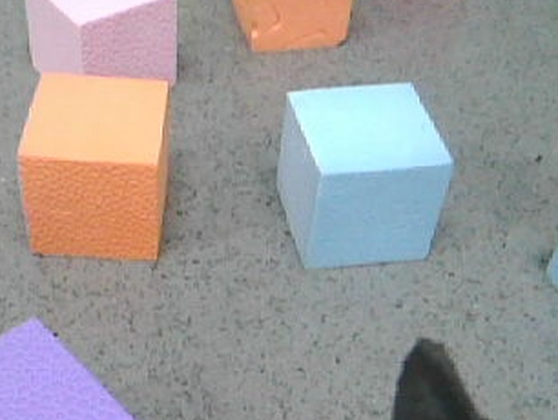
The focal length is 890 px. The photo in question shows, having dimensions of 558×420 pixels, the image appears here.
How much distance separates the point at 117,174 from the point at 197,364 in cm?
8.6

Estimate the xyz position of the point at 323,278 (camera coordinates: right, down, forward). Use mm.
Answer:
(20, 31, 409)

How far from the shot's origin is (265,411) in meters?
0.352

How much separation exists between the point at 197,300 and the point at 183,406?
57 mm

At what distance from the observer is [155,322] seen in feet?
1.247

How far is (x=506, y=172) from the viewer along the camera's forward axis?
0.477m

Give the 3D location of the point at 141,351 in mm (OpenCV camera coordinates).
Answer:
(-57, 59, 368)

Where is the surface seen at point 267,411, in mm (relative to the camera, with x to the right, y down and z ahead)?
(-5, 80, 352)

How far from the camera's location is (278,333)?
0.383 metres

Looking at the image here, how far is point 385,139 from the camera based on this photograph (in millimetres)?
392

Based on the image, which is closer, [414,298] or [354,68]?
[414,298]

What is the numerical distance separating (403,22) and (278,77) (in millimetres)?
103

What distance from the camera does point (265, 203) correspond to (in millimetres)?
443

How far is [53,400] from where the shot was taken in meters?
0.277

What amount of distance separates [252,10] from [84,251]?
19.7 cm

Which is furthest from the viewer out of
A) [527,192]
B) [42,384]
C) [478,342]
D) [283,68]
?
[283,68]

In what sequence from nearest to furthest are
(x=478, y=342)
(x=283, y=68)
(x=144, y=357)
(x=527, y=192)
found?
(x=144, y=357) < (x=478, y=342) < (x=527, y=192) < (x=283, y=68)

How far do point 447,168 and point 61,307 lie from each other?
175 millimetres

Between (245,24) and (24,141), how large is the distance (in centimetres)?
21.4

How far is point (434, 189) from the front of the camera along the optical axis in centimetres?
39.3

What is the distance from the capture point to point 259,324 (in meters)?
0.385

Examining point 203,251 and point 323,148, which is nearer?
point 323,148

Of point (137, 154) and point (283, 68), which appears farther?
point (283, 68)
